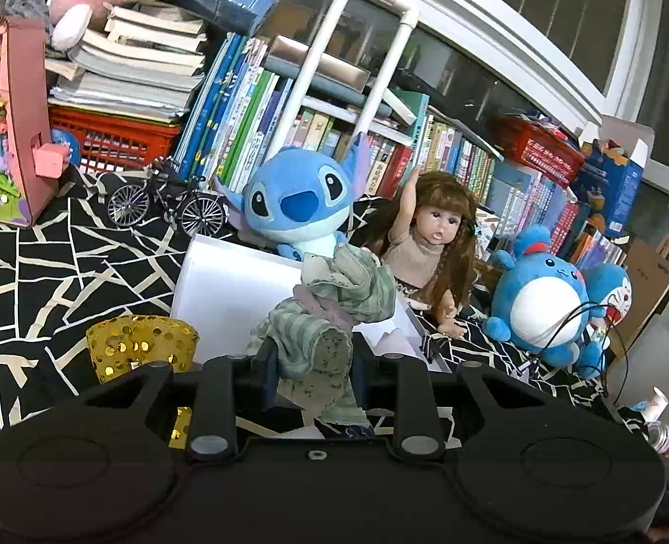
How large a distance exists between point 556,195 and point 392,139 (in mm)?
456

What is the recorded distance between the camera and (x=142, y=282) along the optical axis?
1.144ft

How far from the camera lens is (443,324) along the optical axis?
0.557m

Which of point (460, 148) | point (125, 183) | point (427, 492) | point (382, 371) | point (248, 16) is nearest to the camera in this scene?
point (427, 492)

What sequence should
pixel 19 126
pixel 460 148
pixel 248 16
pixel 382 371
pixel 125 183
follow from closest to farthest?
pixel 382 371 → pixel 19 126 → pixel 248 16 → pixel 125 183 → pixel 460 148

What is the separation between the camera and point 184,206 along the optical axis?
0.465m

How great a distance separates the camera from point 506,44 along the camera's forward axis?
65.1 cm

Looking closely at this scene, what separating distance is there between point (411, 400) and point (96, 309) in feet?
1.019

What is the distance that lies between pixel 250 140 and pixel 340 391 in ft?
1.510

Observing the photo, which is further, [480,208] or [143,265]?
[480,208]

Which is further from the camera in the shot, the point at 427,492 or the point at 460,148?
the point at 460,148

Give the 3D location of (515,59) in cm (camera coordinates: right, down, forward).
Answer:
(45.0, -50.9, 68.3)

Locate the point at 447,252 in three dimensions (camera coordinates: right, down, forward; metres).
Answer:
(0.180, -0.029, 0.554)

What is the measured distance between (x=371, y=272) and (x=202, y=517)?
132mm

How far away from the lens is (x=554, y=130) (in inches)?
24.96

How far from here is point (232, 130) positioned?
1.598 feet

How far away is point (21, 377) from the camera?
0.180m

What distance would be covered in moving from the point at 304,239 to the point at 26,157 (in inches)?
15.07

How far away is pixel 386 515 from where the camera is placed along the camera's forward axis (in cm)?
4.5

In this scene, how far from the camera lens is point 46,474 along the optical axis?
40 millimetres

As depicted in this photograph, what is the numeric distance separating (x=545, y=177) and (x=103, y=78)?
0.859 metres

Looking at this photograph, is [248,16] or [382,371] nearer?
[382,371]

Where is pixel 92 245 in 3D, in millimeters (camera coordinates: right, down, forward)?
(-287, -28, 357)
